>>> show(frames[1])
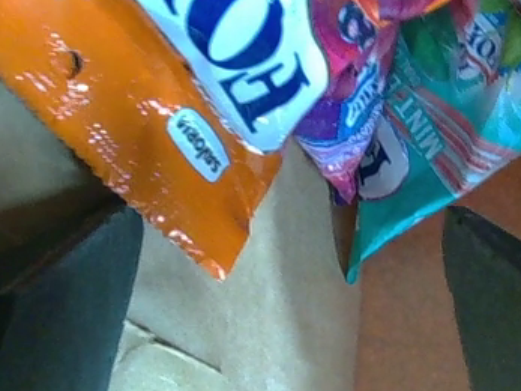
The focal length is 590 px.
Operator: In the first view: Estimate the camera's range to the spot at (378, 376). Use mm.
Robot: 236
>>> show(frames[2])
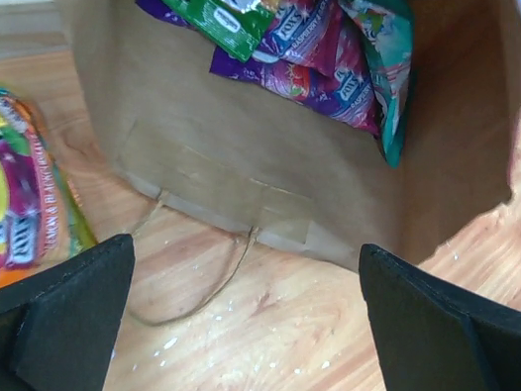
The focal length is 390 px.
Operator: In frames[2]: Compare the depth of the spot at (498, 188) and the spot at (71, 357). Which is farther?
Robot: spot at (498, 188)
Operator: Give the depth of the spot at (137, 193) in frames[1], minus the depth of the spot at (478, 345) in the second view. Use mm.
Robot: 53
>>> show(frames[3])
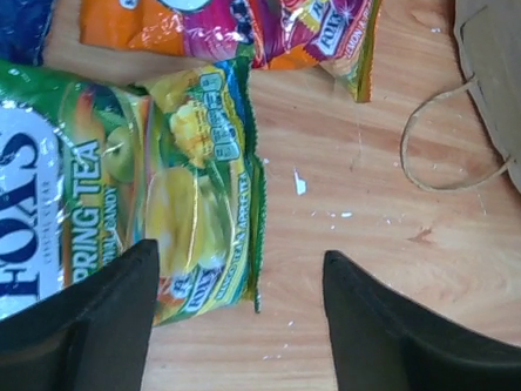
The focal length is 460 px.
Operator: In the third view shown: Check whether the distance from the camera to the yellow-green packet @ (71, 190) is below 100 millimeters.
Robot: No.
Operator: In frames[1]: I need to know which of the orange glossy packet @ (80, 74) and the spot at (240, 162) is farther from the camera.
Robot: spot at (240, 162)
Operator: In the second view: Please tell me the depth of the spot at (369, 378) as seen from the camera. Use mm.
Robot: 317
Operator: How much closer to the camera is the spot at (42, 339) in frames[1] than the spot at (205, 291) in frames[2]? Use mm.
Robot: 180
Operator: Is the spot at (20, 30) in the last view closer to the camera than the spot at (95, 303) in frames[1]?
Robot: No.
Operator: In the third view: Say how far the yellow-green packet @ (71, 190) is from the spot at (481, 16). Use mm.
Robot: 326
